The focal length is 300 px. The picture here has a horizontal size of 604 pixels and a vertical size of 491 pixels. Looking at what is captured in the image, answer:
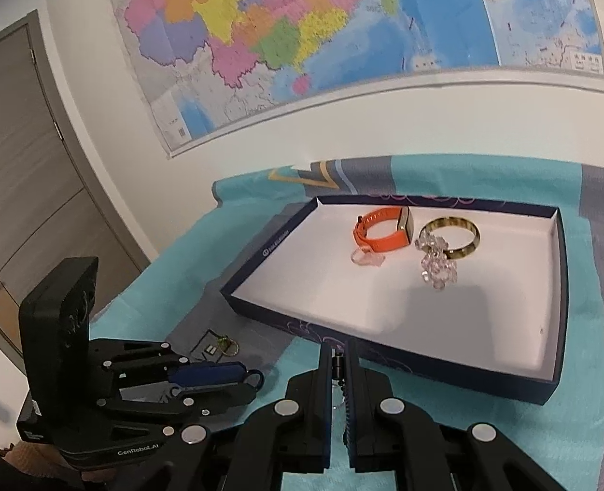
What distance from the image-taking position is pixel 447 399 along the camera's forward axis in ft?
0.496

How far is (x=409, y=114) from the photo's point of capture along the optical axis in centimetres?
34.0

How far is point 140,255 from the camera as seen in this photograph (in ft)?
4.540

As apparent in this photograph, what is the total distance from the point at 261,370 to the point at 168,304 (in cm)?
21.4

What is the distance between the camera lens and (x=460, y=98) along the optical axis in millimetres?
285

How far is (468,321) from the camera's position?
18.9 cm

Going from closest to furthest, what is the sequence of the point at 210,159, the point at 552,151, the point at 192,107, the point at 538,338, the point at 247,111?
the point at 538,338, the point at 552,151, the point at 247,111, the point at 192,107, the point at 210,159

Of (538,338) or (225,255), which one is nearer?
(538,338)

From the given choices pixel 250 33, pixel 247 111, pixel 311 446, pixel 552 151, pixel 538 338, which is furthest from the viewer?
pixel 247 111

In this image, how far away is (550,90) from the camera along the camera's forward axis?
205 millimetres

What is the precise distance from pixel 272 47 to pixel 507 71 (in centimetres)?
32.9

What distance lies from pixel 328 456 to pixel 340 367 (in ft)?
0.159

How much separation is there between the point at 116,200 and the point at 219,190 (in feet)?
3.135

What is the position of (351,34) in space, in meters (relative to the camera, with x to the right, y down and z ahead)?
(0.054, -0.277, 0.309)

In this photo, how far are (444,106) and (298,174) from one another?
0.872 feet

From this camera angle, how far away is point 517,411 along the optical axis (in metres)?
0.121

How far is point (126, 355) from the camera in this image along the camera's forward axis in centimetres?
19.5

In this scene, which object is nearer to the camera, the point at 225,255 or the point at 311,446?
the point at 311,446

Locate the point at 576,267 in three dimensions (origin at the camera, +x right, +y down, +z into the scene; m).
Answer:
(0.234, 0.011, 0.172)

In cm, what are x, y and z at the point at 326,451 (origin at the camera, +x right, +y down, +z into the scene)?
(0.5, 5.2, 6.2)

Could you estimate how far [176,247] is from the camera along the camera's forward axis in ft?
1.765

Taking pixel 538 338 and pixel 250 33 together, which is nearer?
pixel 538 338

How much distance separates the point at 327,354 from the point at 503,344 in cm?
14.3
